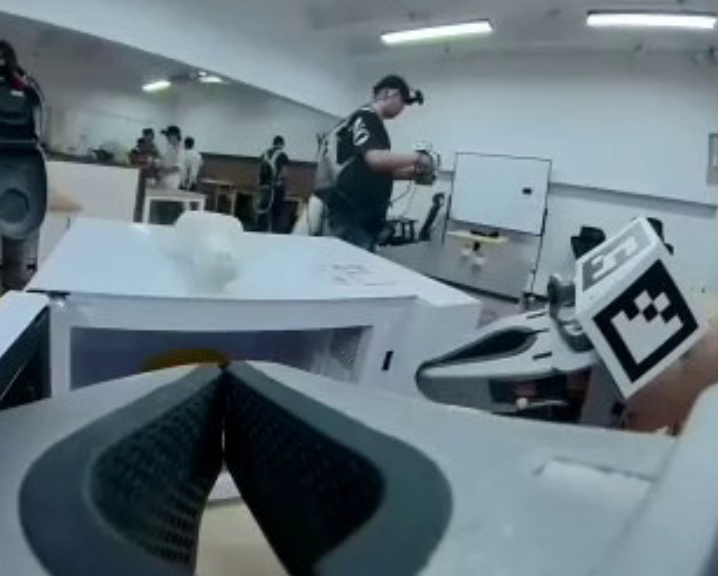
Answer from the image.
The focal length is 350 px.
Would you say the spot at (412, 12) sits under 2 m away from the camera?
no

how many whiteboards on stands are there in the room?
just one

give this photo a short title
gripper facing a white microwave

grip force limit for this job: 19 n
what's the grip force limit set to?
the grip force limit is 19 n.

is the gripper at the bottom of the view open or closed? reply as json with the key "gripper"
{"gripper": "closed"}

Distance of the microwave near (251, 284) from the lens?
0.32 m

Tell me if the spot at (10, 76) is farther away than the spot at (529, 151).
no

